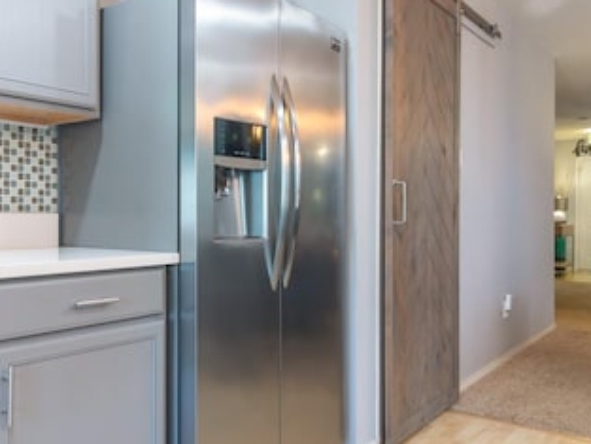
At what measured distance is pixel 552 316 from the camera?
5.99 metres

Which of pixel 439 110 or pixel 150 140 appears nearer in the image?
pixel 150 140

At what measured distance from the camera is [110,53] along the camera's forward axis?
2.09 meters

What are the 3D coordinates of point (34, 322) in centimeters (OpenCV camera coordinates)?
(-67, 26, 152)

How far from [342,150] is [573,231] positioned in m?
10.5

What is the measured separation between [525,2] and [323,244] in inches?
116

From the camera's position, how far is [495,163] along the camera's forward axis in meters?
4.46

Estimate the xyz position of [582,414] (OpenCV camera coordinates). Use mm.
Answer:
(1480, 1007, 3402)

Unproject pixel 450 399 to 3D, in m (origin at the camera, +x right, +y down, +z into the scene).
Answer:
(0.83, 0.97, 3.48)

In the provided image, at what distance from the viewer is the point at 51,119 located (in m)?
2.15

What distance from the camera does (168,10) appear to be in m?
1.93

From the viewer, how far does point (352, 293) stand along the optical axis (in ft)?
8.85

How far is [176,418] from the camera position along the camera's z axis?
6.28 ft

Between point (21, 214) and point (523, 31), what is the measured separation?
4261 millimetres

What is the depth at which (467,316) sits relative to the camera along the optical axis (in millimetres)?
3933

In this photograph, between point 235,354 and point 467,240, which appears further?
point 467,240

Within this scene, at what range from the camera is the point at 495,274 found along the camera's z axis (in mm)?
4445

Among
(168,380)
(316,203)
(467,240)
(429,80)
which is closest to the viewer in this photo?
(168,380)

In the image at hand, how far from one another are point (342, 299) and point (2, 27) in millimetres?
1662

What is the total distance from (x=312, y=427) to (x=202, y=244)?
3.10ft

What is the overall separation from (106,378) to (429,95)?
7.35 feet

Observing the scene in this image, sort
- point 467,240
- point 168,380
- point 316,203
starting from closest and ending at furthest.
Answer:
point 168,380, point 316,203, point 467,240

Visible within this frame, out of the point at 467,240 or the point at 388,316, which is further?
the point at 467,240
